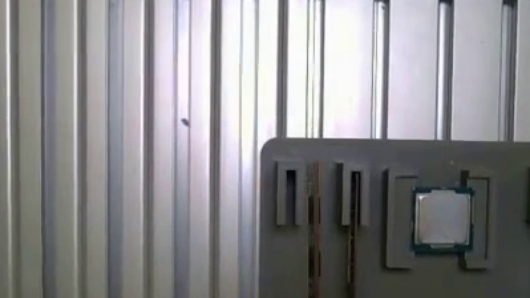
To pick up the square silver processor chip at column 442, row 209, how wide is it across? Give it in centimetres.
Somewhere near 3.3 centimetres.
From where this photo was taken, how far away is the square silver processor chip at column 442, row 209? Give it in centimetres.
The square silver processor chip at column 442, row 209 sits about 30.0 centimetres away.
